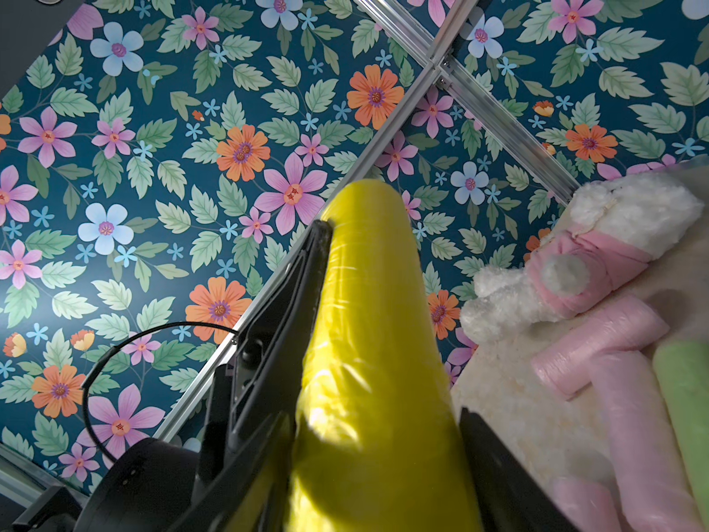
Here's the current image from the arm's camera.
Input: What depth would a depth sensor at the camera report for the spot at (x=629, y=344)?
Output: 310 mm
Input: What is the distance between the spot at (x=367, y=59) and the spot at (x=629, y=344), measured point to point?
Output: 611 mm
Input: What's nearer the camera in this picture, the spot at (x=636, y=335) or the spot at (x=367, y=59)?
Output: The spot at (x=636, y=335)
Input: the camera and the spot at (x=574, y=420) less than 240 mm apart? Write 1 for yes and 0 for no.
Output: 0
